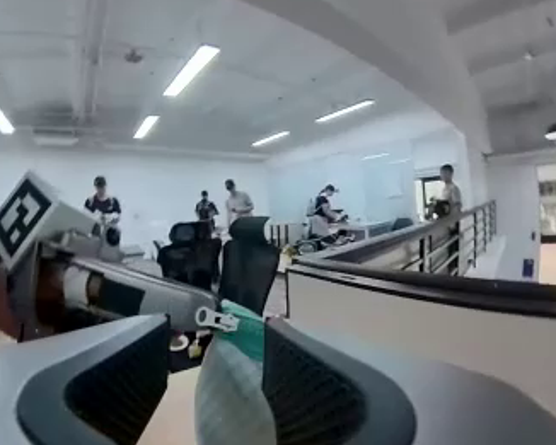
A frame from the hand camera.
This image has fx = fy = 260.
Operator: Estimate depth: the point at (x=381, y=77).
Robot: approx. 4.717 m
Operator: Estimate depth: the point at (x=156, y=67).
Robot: approx. 3.511 m
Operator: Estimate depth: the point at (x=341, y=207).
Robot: approx. 5.896 m
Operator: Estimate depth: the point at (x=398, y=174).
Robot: approx. 5.135 m
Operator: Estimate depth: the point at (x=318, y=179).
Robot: approx. 6.234 m
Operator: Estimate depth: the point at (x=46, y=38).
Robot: approx. 1.955 m
